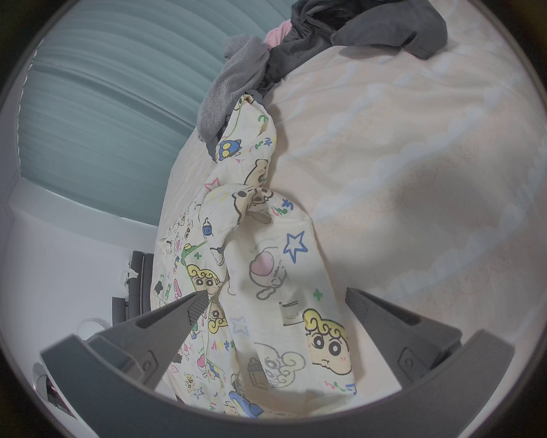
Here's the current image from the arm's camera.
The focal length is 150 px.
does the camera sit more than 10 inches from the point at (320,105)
No
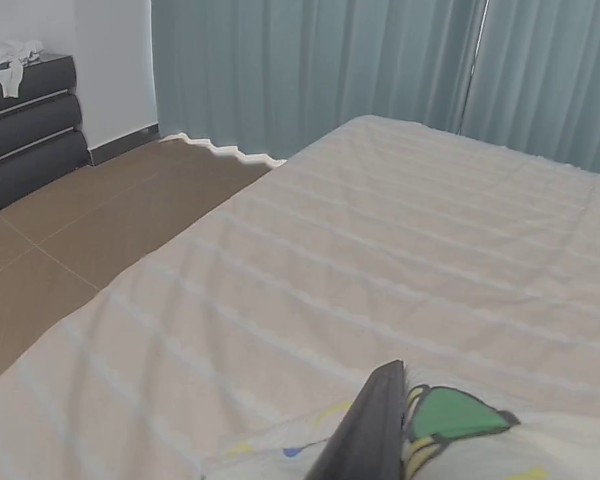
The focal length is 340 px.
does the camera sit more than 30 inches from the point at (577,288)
No
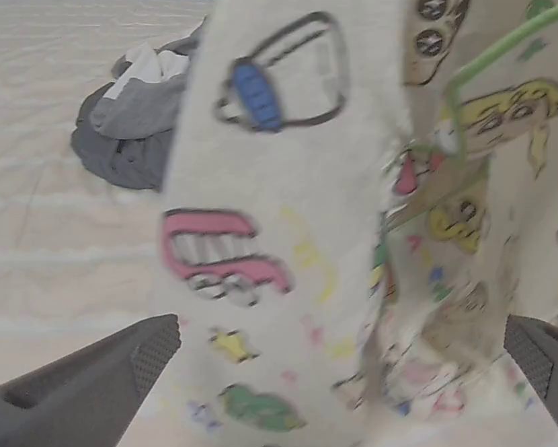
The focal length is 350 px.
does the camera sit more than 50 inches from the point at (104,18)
No
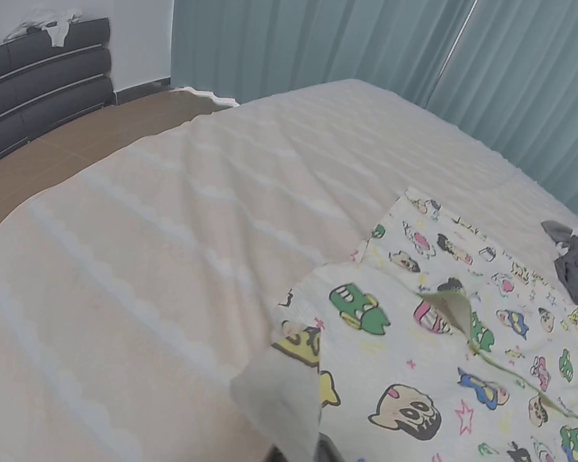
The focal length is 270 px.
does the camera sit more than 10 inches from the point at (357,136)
Yes
